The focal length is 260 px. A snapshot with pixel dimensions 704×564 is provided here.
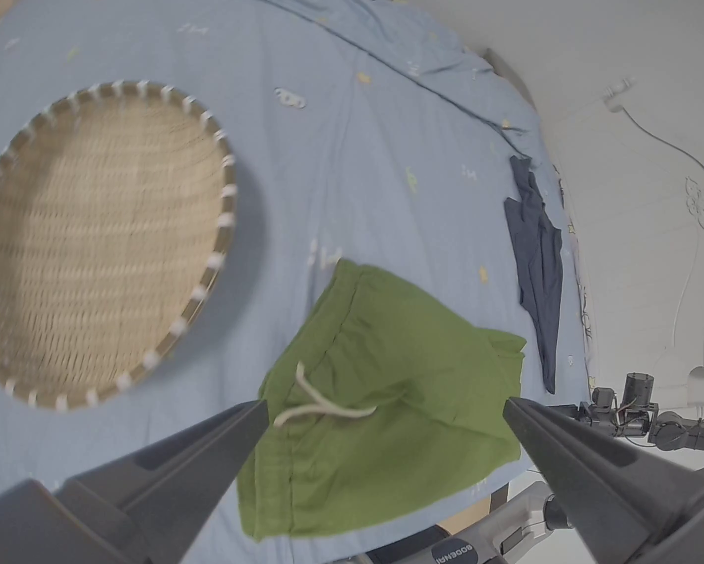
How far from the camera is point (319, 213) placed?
317 millimetres

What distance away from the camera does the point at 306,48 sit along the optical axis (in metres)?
0.369

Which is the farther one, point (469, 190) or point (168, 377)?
point (469, 190)

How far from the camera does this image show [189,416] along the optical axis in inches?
8.19

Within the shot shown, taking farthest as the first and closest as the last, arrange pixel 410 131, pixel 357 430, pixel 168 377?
pixel 410 131
pixel 357 430
pixel 168 377

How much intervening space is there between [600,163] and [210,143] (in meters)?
1.338

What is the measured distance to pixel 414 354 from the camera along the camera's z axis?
0.298m

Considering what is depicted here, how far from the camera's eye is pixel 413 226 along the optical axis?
0.389 meters

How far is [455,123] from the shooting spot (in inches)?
21.42

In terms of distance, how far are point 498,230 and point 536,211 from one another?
0.234m

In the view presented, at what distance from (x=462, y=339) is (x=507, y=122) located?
0.746 meters

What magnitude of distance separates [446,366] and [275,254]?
0.837ft

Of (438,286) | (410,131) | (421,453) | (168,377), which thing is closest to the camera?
(168,377)

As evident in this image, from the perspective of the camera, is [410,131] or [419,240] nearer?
[419,240]

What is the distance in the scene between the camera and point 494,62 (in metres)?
0.973

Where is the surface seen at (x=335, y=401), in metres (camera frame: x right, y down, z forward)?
(-0.018, 0.118, 0.242)

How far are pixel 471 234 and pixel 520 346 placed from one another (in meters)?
0.254

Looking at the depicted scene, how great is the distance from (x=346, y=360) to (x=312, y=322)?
5.3 cm

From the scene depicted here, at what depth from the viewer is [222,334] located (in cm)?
24.1

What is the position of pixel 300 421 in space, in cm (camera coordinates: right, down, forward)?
(-5.1, 13.1, 22.4)

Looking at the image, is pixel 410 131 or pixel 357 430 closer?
pixel 357 430

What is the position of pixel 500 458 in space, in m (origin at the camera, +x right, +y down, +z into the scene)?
(0.260, 0.325, 0.359)

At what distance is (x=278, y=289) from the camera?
27.7 centimetres
